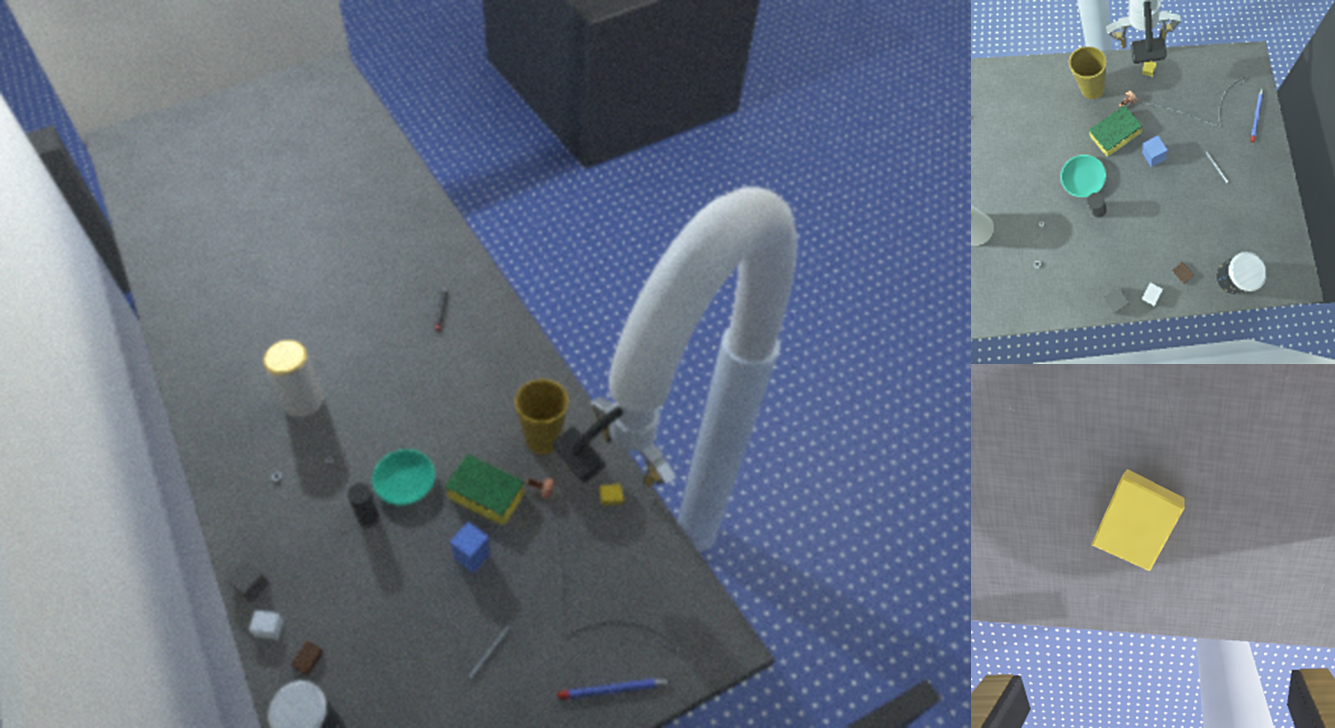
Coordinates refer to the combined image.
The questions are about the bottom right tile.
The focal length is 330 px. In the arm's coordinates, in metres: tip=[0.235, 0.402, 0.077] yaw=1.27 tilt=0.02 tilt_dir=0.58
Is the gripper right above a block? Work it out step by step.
Block: pixel (1138, 520)
Going straight down, the gripper lands at: (1163, 585)
Gap right in the image ~ -0.006 m
Gap up in the image ~ 0.038 m
Image right, in the arm's axes = (cos(yaw), sin(yaw)) = (cos(1.27), sin(1.27)) = (0.296, 0.955)
Image up, in the arm's axes = (-sin(yaw), cos(yaw)) = (-0.955, 0.296)
Move = gap right * image right + gap up * image up = -0.006 * (0.296, 0.955) + 0.038 * (-0.955, 0.296) = (-0.038, 0.006) m
New position = tip + move = (0.235, 0.402) + (-0.038, 0.006) = (0.197, 0.408) m
Distance to move = sqrt((-0.038)**2 + 0.006**2) = 0.038 m
Lined up (within 0.02 m)? 0.038 >= 0.02, so no
